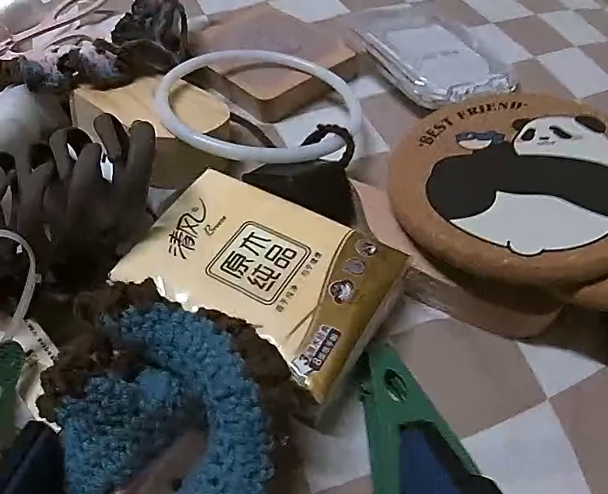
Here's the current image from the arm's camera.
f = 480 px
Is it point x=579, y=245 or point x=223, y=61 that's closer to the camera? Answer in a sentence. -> Of point x=579, y=245 and point x=223, y=61, nearest the camera position is point x=579, y=245.
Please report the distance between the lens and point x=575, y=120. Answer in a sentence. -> In camera coordinates, point x=575, y=120 has a depth of 6.1 inches.
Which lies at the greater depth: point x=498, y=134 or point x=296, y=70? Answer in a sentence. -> Of point x=498, y=134 and point x=296, y=70, the one with the larger depth is point x=296, y=70.
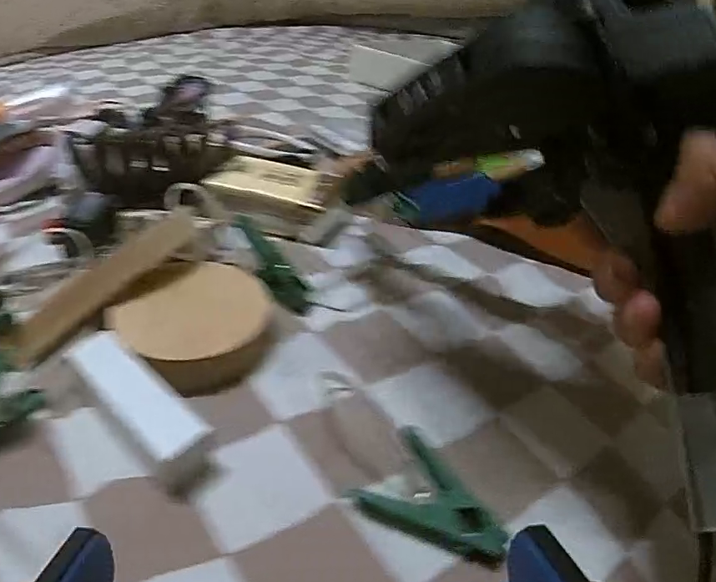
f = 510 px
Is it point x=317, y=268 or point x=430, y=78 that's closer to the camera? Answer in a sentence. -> Of point x=317, y=268 and point x=430, y=78, nearest the camera position is point x=430, y=78.
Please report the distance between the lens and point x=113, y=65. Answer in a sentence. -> In camera coordinates, point x=113, y=65 has a depth of 23.7 inches.
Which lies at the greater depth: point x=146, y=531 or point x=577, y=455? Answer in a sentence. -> Of point x=146, y=531 and point x=577, y=455, the one with the larger depth is point x=577, y=455.
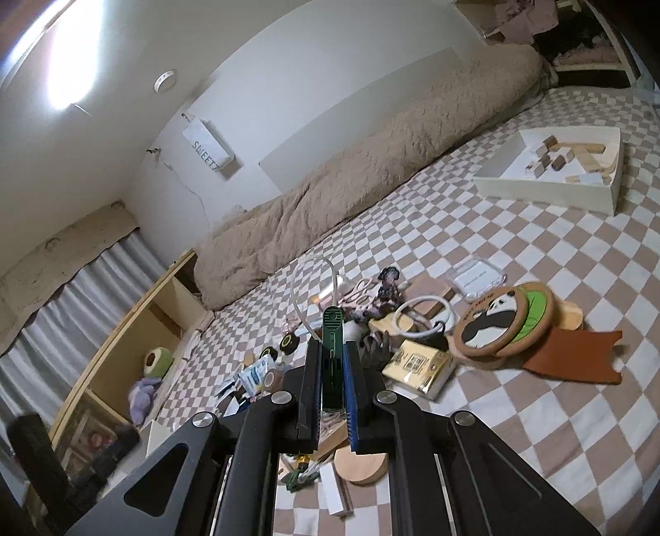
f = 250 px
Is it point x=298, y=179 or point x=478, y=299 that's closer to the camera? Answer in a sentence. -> Of point x=298, y=179 and point x=478, y=299, nearest the camera position is point x=478, y=299.
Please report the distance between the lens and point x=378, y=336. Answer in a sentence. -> In camera coordinates, point x=378, y=336 has a depth of 12.6 inches.
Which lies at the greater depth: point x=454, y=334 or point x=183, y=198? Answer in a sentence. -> Of point x=454, y=334 and point x=183, y=198, the one with the larger depth is point x=183, y=198.
